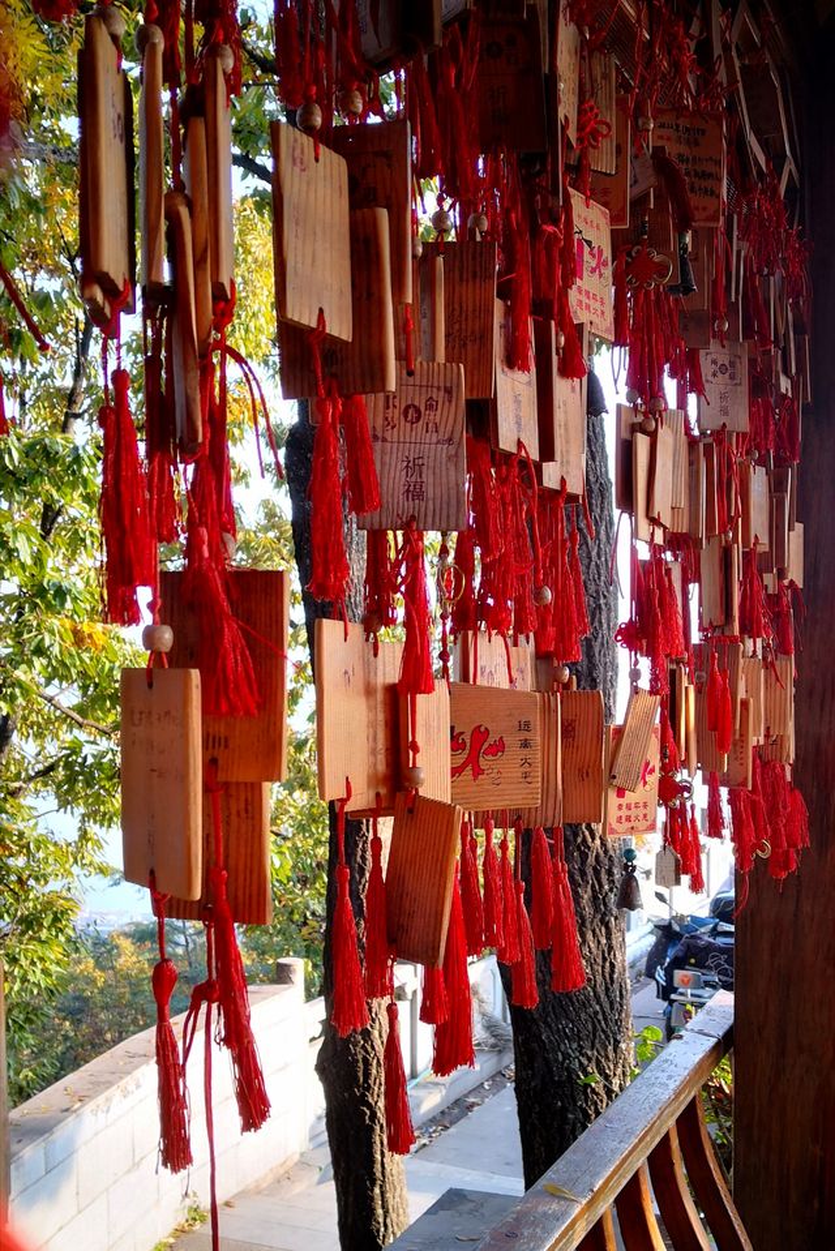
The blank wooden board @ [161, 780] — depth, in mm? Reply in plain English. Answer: The estimated depth of the blank wooden board @ [161, 780] from the camera is 755 millimeters.
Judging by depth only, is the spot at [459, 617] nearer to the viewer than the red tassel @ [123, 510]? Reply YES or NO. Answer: NO
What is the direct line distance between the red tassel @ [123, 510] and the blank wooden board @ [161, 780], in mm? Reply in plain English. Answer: Taking depth into account, the red tassel @ [123, 510] and the blank wooden board @ [161, 780] are 121 millimeters apart.
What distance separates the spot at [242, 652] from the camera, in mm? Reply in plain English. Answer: From where the picture was taken, the spot at [242, 652] is about 779 millimeters away.
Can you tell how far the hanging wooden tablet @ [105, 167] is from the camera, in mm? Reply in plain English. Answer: Measured from the camera, the hanging wooden tablet @ [105, 167] is 710 millimeters away.
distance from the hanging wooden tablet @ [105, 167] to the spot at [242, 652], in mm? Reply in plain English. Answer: Going straight from the hanging wooden tablet @ [105, 167] to the spot at [242, 652] covers 221 millimeters.
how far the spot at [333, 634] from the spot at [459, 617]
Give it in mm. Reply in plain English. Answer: The Euclidean distance from the spot at [333, 634] to the spot at [459, 617] measures 192 millimeters.
